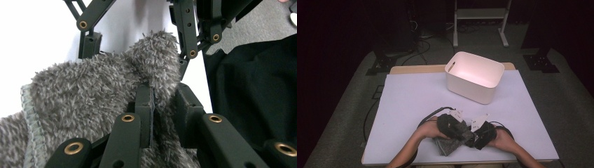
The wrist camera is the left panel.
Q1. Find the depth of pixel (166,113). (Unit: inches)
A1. Around 3.7 in.

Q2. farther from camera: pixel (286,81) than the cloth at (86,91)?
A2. yep

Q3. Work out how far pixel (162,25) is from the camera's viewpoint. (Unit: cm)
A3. 19.5 cm, roughly.

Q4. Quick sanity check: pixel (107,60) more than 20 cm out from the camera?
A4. nope

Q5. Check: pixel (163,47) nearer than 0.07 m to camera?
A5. nope

